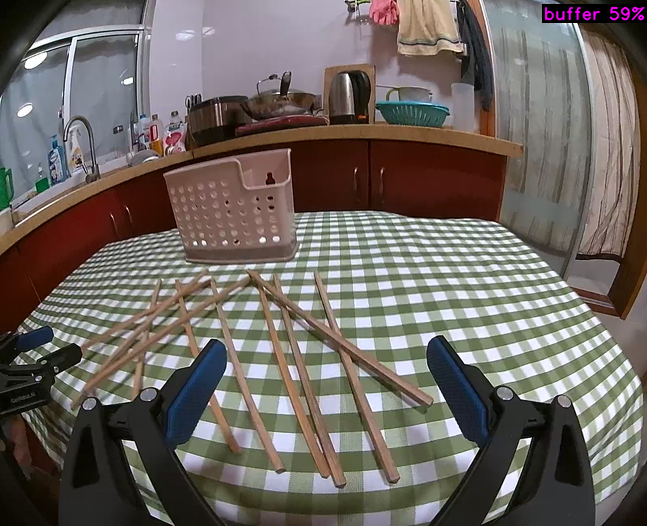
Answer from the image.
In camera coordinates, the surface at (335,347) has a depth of 20.1 centimetres.
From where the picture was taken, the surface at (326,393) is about 16.3 centimetres away.
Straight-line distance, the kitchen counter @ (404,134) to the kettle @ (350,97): 33.7 centimetres.
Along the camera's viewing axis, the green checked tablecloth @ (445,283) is 27.0 centimetres out.
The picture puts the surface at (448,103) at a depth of 82.0 centimetres.
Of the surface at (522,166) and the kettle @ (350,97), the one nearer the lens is the kettle @ (350,97).
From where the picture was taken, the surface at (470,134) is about 45.4 centimetres away.
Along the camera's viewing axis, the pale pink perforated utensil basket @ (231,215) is 30.5 centimetres out.
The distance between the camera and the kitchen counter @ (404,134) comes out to 52.5 centimetres.
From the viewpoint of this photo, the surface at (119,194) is 58.5 centimetres away.
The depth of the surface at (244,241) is 32.4 centimetres.
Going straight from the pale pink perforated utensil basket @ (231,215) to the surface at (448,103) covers 109.4 centimetres.
